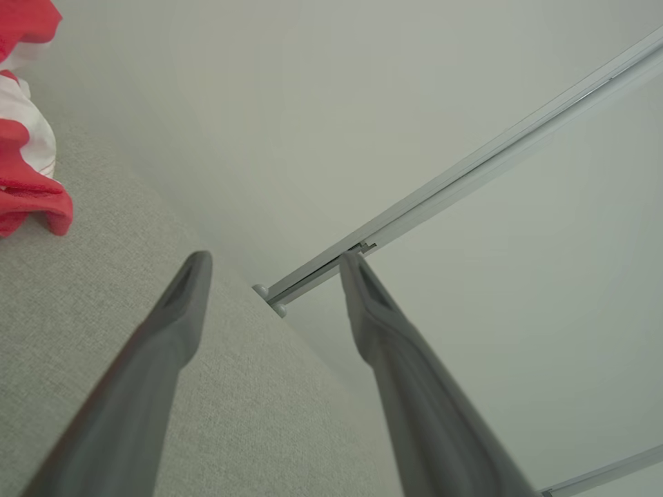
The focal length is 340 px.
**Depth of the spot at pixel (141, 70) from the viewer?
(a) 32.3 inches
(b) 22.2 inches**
b

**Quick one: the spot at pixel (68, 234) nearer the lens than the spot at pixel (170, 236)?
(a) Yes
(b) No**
a

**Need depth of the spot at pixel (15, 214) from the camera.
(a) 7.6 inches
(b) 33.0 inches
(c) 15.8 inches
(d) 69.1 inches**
a

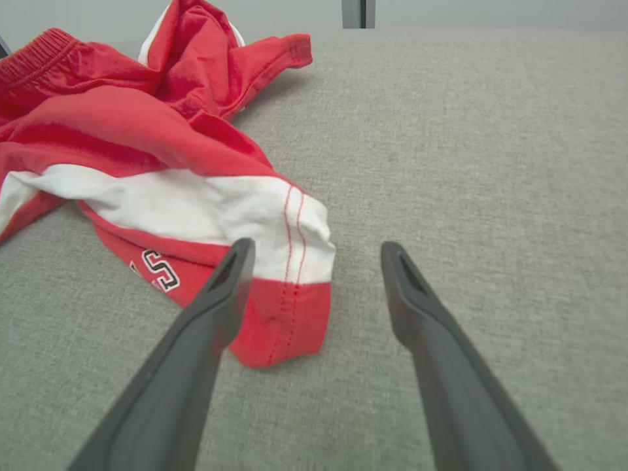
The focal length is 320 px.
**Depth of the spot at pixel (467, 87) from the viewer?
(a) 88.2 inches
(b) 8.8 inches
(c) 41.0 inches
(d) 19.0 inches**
b

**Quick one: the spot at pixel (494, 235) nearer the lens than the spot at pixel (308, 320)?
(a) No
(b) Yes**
a

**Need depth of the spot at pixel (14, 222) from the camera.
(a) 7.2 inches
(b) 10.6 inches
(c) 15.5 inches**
a

